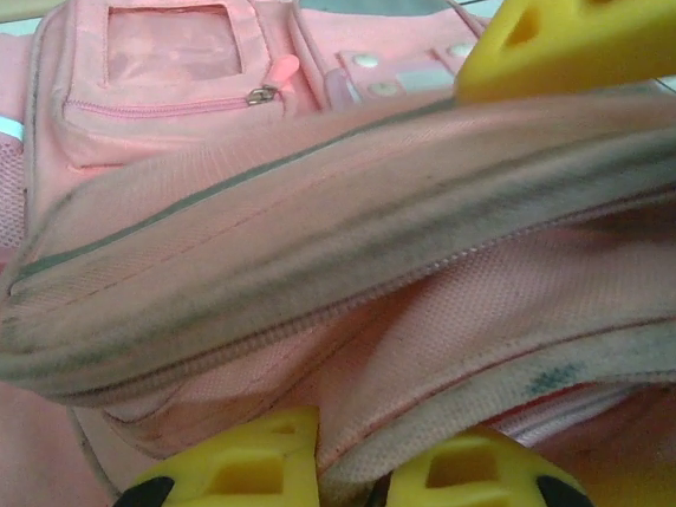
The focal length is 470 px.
Query: In this photo, does the spot at (591, 242) lie less than 17 centimetres from the point the shot was taken from? True or false?
Result: True.
Query: In this photo, does the spot at (596, 231) lie less than 10 centimetres from the point the shot was taken from? True or false?
Result: True.
Query: In this photo, does the spot at (368, 283) lie less than 3.5 centimetres from the point the shot was taken from? True or false?
Result: False.
